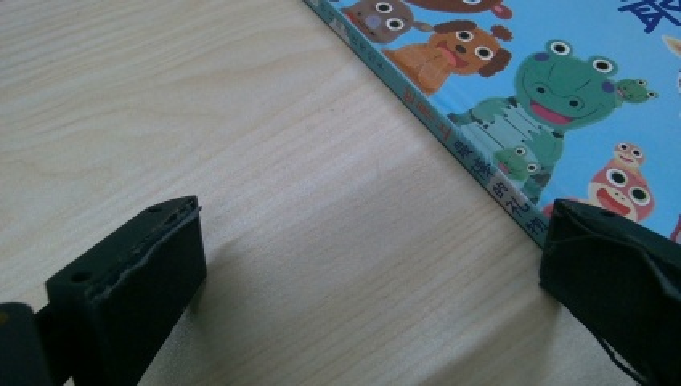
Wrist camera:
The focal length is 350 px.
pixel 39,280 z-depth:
9.8 centimetres
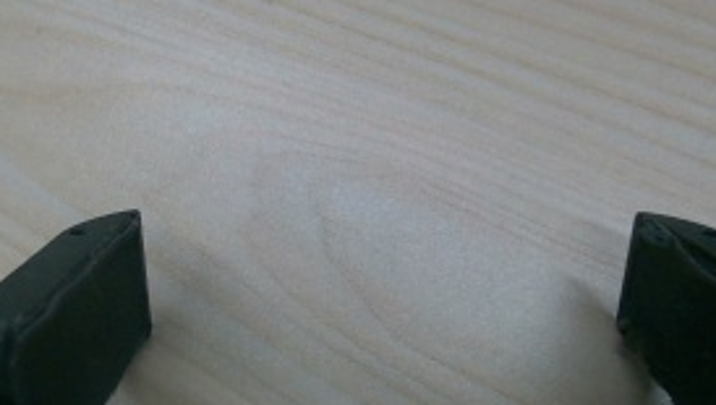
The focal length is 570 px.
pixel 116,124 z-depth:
11.9 centimetres
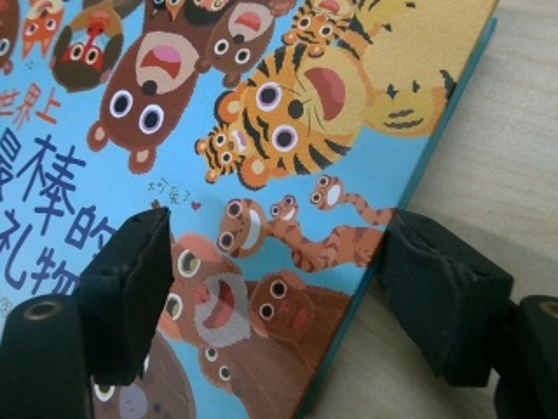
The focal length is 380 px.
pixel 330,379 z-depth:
11.4 centimetres
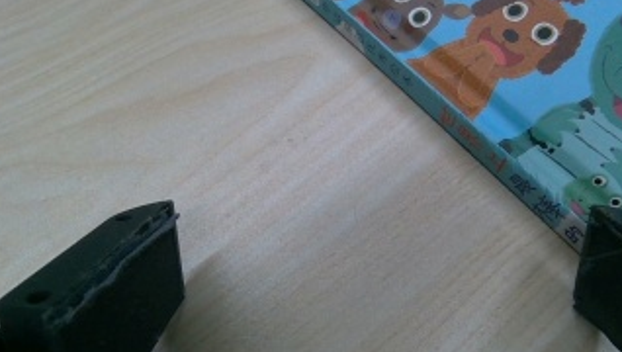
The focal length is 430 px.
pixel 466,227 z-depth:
10.2 centimetres
